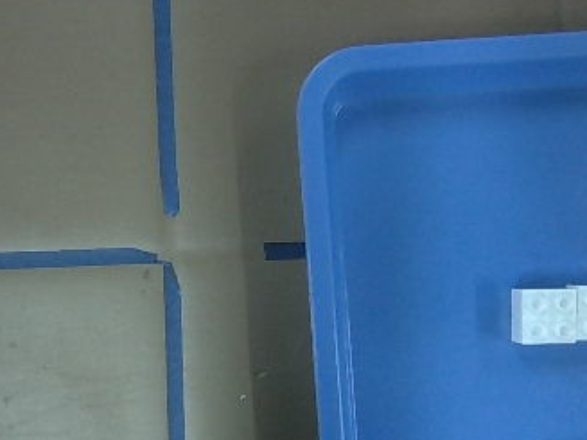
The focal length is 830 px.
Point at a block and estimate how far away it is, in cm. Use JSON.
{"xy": [543, 315], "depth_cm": 48.7}
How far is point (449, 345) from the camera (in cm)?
50.7
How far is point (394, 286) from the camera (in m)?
0.50
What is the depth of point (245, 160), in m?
0.50
